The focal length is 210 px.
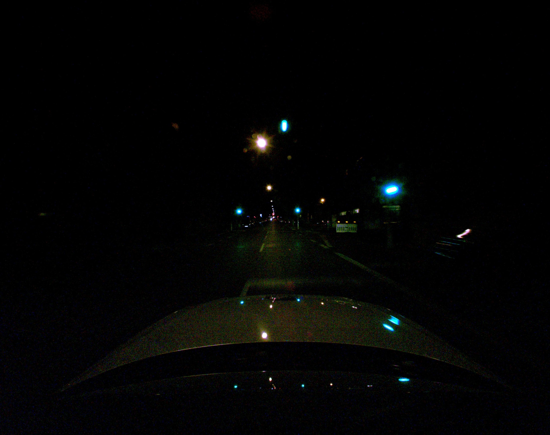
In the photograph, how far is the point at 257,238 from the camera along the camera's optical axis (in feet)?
54.3

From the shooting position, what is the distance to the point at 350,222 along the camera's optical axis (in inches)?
1070

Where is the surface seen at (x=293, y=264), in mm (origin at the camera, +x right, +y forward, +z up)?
(483, 6940, -1606)

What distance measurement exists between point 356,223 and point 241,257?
20057 millimetres

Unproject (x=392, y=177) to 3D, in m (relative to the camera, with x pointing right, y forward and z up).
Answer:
(5.12, 9.25, 1.73)

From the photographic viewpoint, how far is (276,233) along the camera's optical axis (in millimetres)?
21779

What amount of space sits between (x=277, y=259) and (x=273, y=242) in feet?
19.2

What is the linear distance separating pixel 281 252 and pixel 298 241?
5.06 metres

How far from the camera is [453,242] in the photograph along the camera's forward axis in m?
3.13

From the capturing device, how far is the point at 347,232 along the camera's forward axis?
20.9 m

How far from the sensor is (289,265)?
22.2 feet

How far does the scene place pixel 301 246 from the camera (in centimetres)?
1168

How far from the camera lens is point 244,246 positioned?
12185 mm

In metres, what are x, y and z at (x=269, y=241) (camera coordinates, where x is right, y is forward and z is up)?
(-0.66, 14.07, -1.72)

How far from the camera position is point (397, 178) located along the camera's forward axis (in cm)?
938
